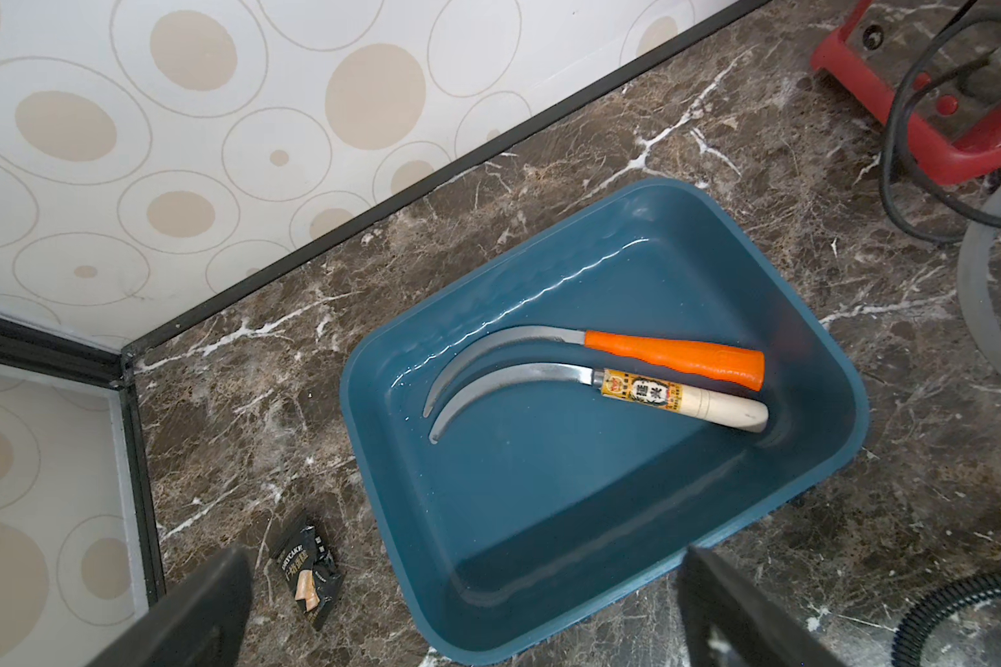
> how big is the small dark packet lengthwise
approx. 0.076 m
